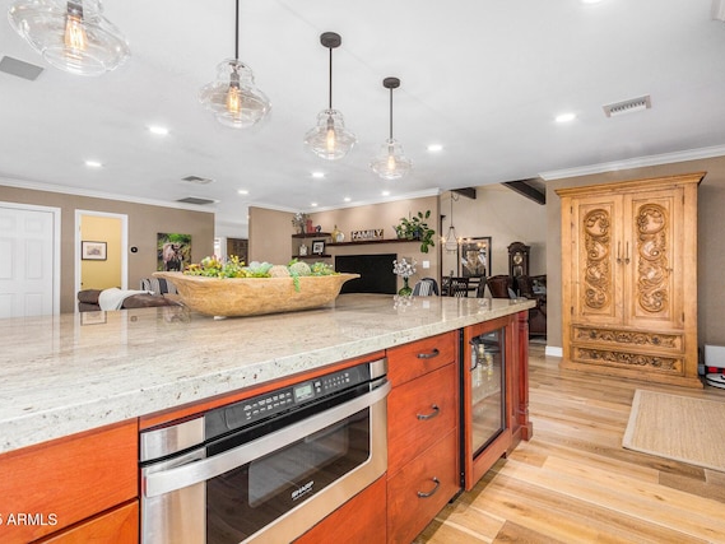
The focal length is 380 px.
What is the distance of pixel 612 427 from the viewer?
8.62 feet

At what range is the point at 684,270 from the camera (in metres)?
3.62

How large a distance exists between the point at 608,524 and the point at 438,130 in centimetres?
304

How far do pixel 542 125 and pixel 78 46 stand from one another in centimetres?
324

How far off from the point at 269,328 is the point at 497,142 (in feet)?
10.8

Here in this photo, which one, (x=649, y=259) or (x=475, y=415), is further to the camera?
(x=649, y=259)

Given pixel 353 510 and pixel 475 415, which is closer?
pixel 353 510

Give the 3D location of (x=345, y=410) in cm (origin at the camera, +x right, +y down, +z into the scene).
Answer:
(-5, 39, 107)

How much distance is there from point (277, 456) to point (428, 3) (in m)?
2.02

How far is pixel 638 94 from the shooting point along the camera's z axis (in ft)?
8.86

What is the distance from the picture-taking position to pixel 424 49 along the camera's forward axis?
2.20m

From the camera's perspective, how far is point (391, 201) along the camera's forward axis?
6706 millimetres

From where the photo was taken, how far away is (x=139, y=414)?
668 mm

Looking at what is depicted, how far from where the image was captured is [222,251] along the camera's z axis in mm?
13604

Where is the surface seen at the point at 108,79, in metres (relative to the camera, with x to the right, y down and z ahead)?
(-1.69, -1.29, 2.63)

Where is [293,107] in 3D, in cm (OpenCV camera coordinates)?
(-54, -130, 306)

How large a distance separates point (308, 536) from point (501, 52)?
2504 millimetres

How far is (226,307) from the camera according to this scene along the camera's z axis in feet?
5.03

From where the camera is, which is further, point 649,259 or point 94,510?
point 649,259

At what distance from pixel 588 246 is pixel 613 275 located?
398 millimetres

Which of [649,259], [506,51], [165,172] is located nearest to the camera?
[506,51]

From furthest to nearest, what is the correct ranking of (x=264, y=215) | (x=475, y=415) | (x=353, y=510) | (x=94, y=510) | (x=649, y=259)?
(x=264, y=215) → (x=649, y=259) → (x=475, y=415) → (x=353, y=510) → (x=94, y=510)

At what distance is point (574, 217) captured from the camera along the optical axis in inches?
165
